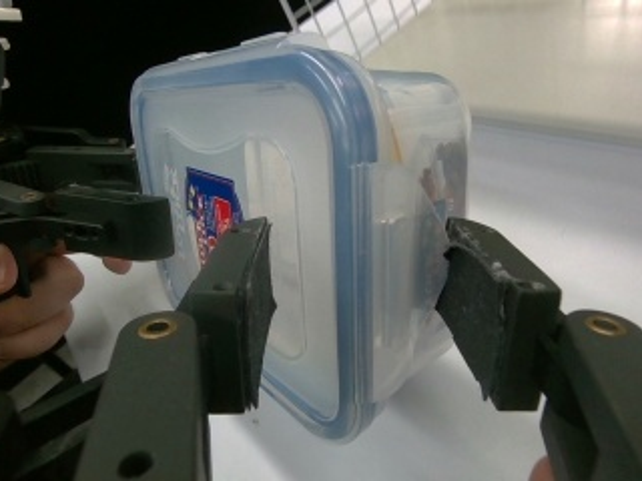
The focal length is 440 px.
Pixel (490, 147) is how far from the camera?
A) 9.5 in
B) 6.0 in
A
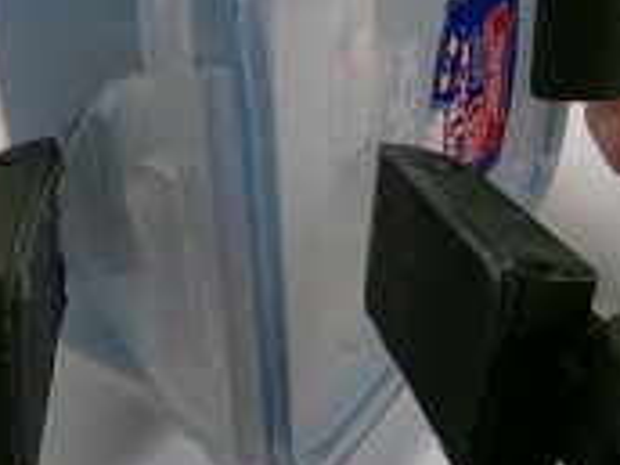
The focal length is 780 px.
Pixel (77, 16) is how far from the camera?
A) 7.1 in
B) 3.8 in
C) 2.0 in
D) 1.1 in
B
